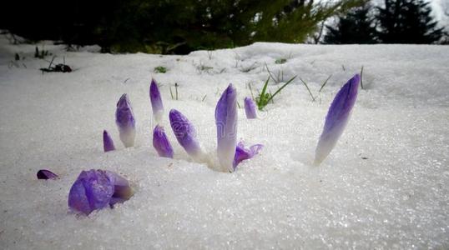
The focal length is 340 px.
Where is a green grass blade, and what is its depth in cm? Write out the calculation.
Position in the image: (281, 88)
Opposite edges: (267, 101), (295, 76)
Size in the image = sqrt((295 - 267)^2 + (101 - 76)^2) = 38 px
Actual size: about 3.3 cm
Depth = focal length * actual size / size in the image = 340 * 3.3 / 38 = 29.5 cm
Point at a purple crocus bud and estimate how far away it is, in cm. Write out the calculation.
Position in the image: (336, 118)
Opposite edges: (316, 165), (356, 74)
Size in the image = sqrt((356 - 316)^2 + (165 - 74)^2) = 99 px
Actual size: about 4.4 cm
Depth = focal length * actual size / size in the image = 340 * 4.4 / 99 = 15.1 cm
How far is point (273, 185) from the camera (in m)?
0.139
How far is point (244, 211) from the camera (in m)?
0.127
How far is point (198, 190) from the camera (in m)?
0.138
